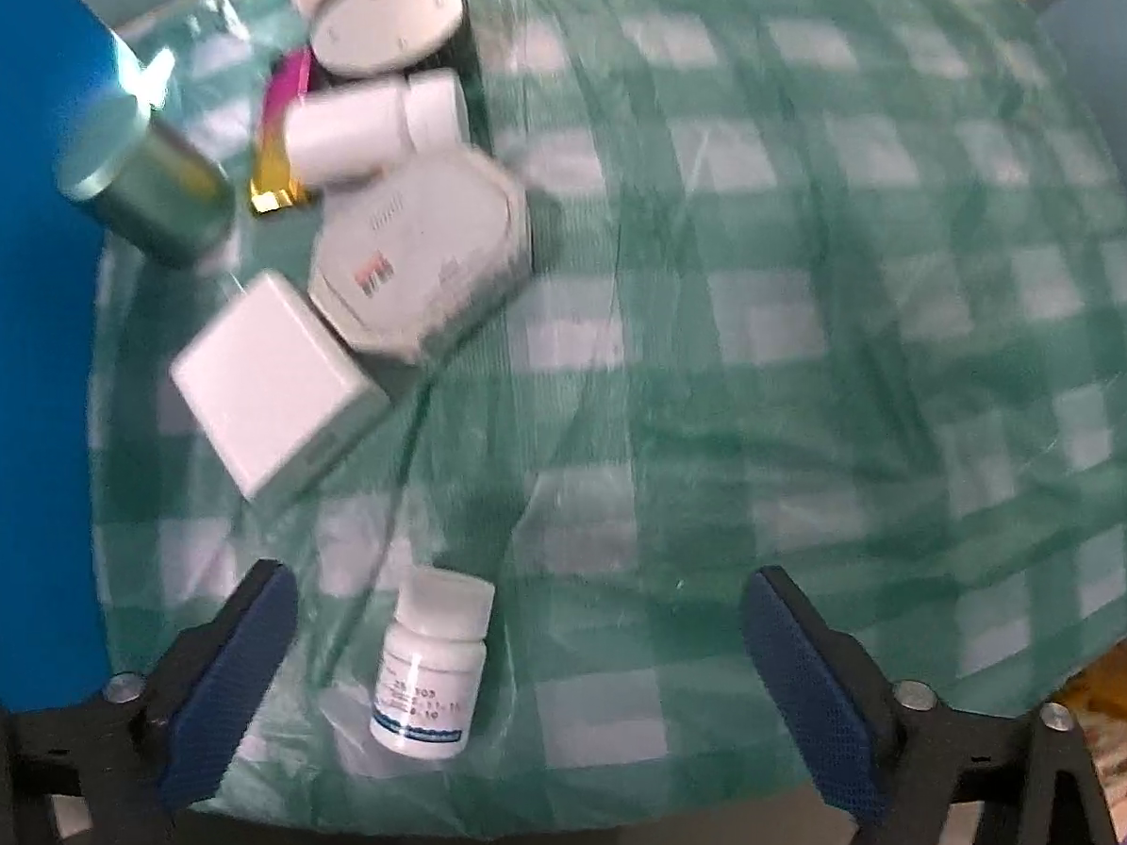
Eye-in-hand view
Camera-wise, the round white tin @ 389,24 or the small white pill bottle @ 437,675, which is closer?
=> the small white pill bottle
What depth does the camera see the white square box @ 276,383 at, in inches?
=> 6 inches
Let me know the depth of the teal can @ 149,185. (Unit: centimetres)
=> 15 centimetres
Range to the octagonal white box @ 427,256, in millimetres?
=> 159 millimetres
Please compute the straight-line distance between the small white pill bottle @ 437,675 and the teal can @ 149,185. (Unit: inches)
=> 7 inches
